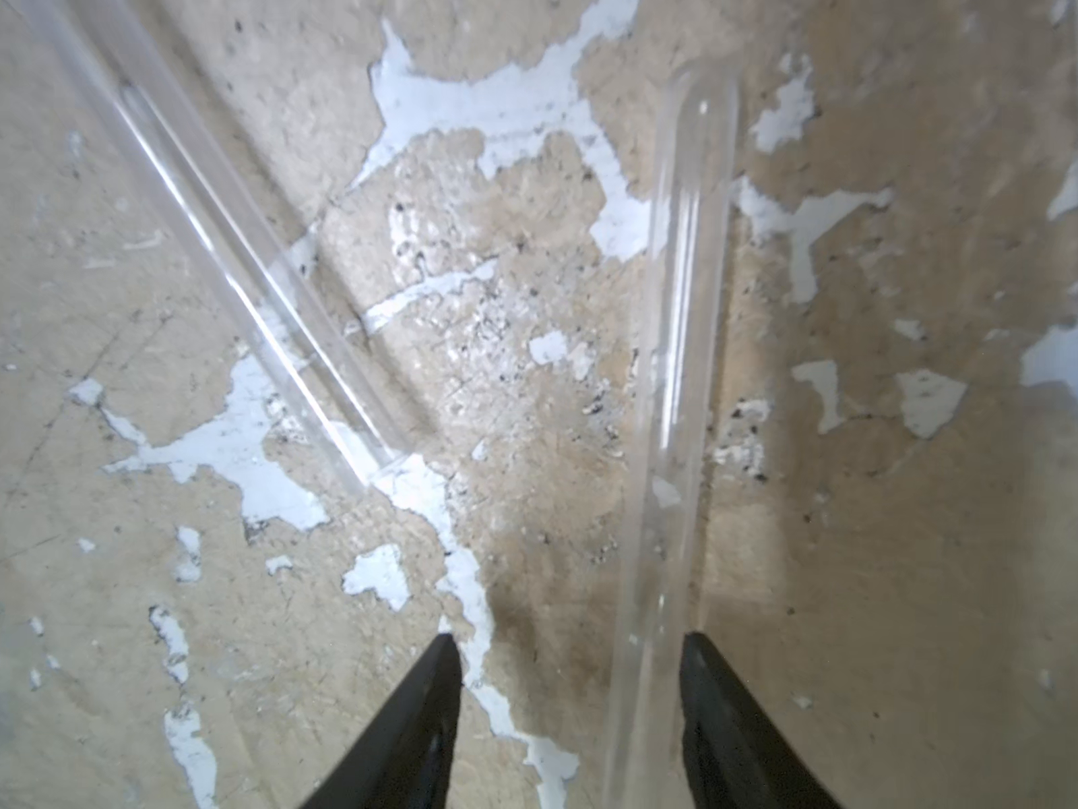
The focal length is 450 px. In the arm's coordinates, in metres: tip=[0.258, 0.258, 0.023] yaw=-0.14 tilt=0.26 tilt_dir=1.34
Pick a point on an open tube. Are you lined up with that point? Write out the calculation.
Open tube: pixel (680, 350)
Going straight down, the gripper lands at: (569, 615)
Error right in the picture ≈ 0.024 m
Error up in the picture ≈ 0.060 m
Picture right, in the arm's axes = (cos(yaw), sin(yaw)) = (cos(-0.14), sin(-0.14)) = (0.990, -0.140)
Picture up, in the arm's axes = (-sin(yaw), cos(yaw)) = (0.140, 0.990)
Move = error right × picture right + error up × picture up = 0.024 × (0.990, -0.140) + 0.060 × (0.140, 0.990) = (0.032, 0.056) m
Goal = tip + move = (0.258, 0.258) + (0.032, 0.056) = (0.290, 0.314) m
Distance to move = √(0.032² + 0.056²) = 0.064 m
Lined up (within 0.02 m)? 0.064 ≥ 0.02, so no
